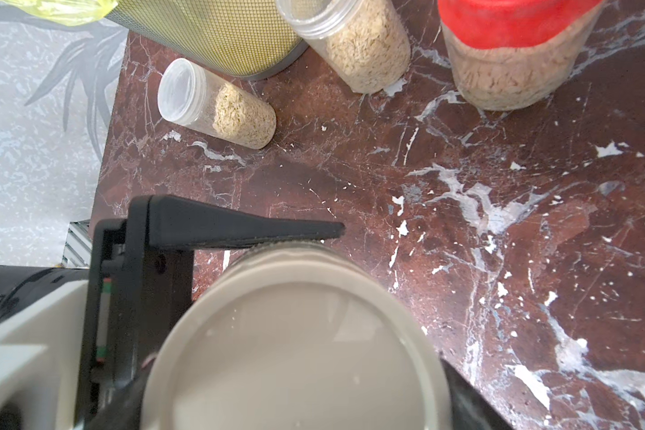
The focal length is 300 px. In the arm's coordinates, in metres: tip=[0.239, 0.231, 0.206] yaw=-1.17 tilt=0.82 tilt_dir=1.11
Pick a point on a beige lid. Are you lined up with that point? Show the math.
Beige lid: at (294, 361)
Where the gripper would land if lowered vertically: (296, 371)
Error right in the picture ≈ 0.012 m
Error up in the picture ≈ 0.010 m
Picture right, in the arm's axes = (cos(yaw), sin(yaw)) = (cos(-1.17), sin(-1.17)) = (0.390, -0.921)
Picture up, in the arm's axes = (-sin(yaw), cos(yaw)) = (0.921, 0.390)
Move = error right * picture right + error up * picture up = 0.012 * (0.390, -0.921) + 0.010 * (0.921, 0.390) = (0.014, -0.007) m
Goal = tip + move = (0.239, 0.231) + (0.014, -0.007) = (0.253, 0.224) m
Distance to move = sqrt(0.014^2 + (-0.007)^2) = 0.016 m
Lined up (within 0.02 m)? 0.016 < 0.02, so yes
